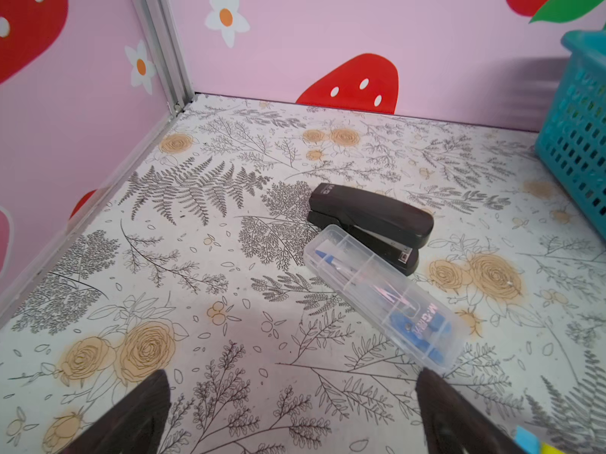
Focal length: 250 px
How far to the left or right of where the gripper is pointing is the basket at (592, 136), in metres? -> Looks like 0.286m right.
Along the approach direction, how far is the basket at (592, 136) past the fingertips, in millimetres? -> Around 192mm forward.
